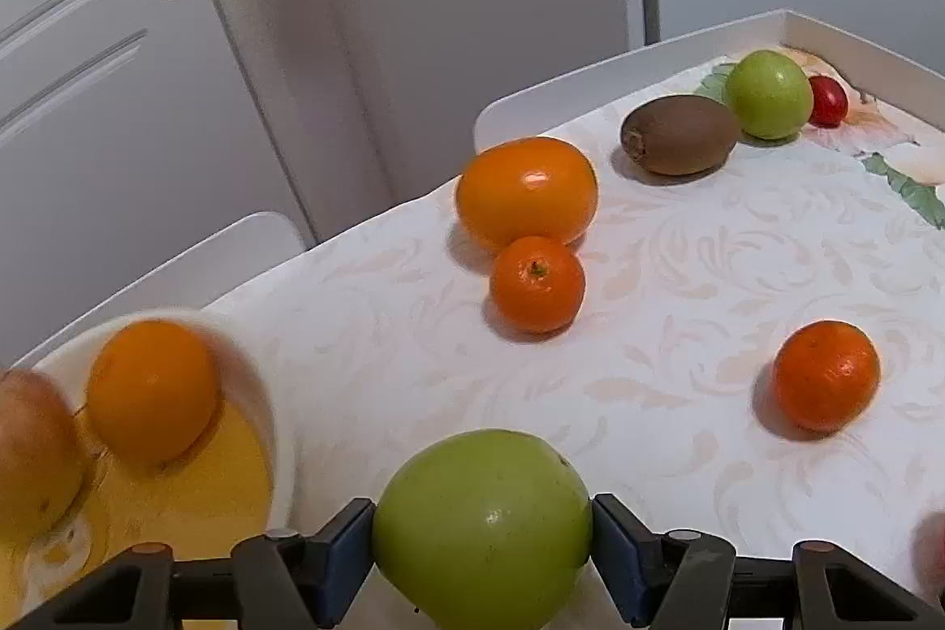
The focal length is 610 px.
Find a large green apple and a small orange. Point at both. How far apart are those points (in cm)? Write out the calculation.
Large green apple: pixel (481, 529), depth ≈ 12.5 cm
Small orange: pixel (828, 364), depth ≈ 17.2 cm
Offset across the image ≈ 11.6 cm
Depth offset = 17.2 - 12.5 = 4.7 cm
Total distance = √(offset across the image² + depth offset²) = √(11.6² + 4.7²) = 12.5 cm
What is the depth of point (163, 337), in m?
0.21
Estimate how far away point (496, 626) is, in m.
0.13
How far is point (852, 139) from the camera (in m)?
0.29
